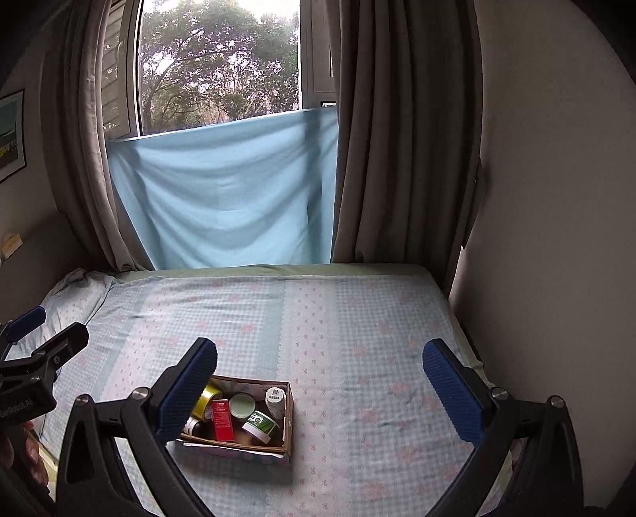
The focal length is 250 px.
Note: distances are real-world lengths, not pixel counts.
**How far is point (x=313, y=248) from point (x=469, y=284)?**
74.5cm

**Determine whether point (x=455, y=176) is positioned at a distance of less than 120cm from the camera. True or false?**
true

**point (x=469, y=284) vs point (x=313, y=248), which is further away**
point (x=313, y=248)

